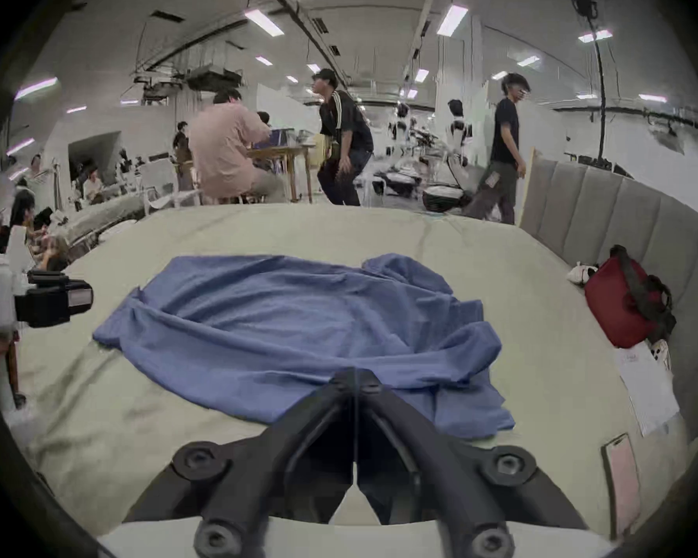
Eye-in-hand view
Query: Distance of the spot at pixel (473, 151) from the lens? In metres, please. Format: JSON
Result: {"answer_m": 2.599}
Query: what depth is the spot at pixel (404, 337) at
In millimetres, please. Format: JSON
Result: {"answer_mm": 280}
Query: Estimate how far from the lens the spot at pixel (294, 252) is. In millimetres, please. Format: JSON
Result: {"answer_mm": 509}
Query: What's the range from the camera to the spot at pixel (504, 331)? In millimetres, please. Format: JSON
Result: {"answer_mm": 298}
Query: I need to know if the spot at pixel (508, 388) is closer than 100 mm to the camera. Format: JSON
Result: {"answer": false}
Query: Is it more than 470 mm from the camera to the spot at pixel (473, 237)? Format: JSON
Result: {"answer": true}
